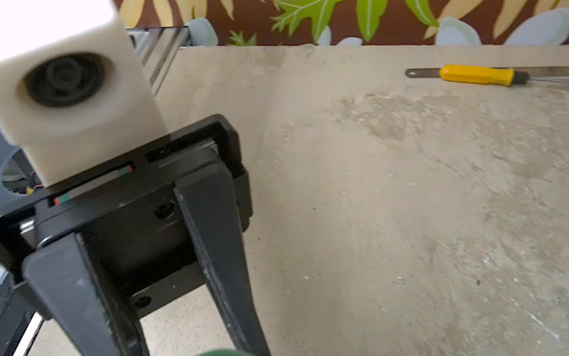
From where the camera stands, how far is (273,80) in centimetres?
51.8

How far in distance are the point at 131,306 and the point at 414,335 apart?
0.231m

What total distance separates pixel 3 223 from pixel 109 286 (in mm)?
45

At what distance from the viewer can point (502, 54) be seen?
53.9 cm

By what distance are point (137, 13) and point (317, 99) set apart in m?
0.349

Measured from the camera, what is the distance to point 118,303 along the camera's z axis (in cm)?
12.9

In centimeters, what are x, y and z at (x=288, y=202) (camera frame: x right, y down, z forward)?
(0.1, 2.4, 38.5)

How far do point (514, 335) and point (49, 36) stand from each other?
34.9 centimetres

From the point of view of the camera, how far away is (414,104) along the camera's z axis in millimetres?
480

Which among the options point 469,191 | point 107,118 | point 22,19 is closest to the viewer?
point 22,19

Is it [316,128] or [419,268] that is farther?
[316,128]

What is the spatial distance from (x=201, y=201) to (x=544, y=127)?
443 mm

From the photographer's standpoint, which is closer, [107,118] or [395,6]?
[107,118]

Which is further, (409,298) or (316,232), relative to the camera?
(316,232)

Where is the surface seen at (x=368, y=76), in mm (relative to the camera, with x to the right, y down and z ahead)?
(103, -123, 516)

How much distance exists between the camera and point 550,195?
1.290 feet

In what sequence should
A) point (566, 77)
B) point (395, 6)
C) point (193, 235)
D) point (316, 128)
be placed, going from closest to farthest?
point (193, 235) < point (316, 128) < point (566, 77) < point (395, 6)

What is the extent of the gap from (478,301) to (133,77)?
323mm

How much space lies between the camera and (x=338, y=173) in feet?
1.346

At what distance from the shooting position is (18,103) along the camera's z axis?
0.072 m

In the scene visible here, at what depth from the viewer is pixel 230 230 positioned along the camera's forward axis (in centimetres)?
12.7

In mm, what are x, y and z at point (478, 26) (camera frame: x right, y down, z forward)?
(269, -201, 595)

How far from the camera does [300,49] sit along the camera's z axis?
564 mm
